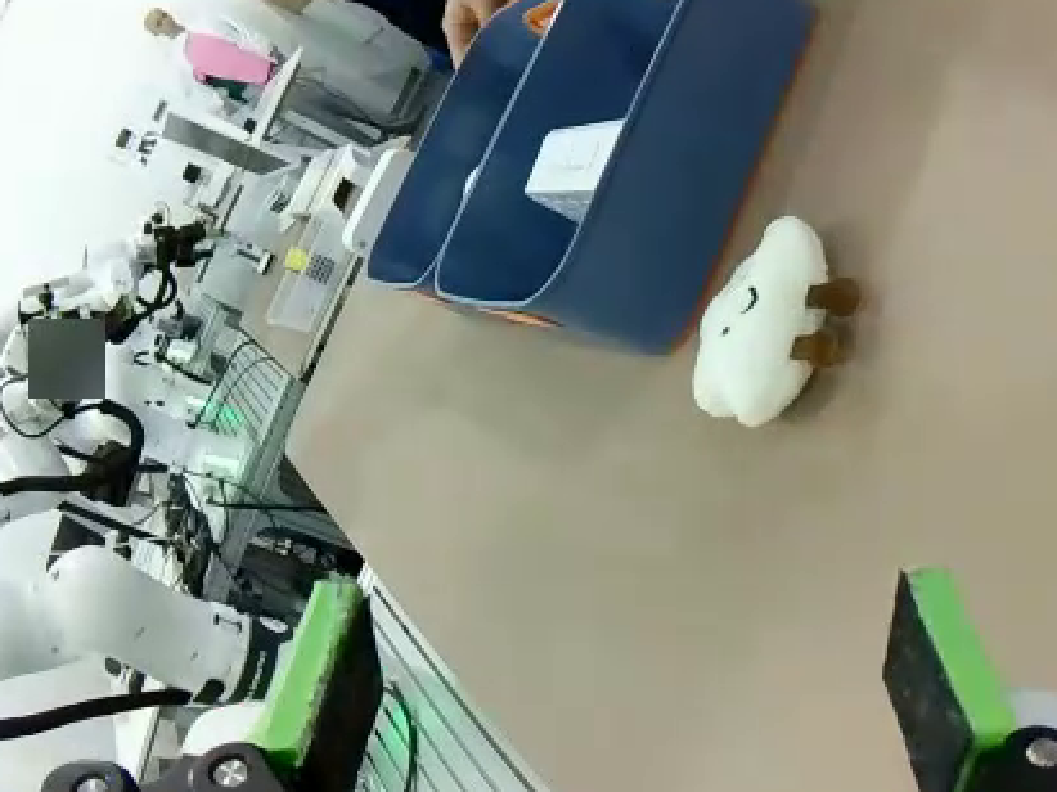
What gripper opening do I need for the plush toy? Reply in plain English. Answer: For the plush toy, the width is 3.5 in.
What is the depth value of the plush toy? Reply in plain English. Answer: From the lens, the plush toy is about 16.4 in away.
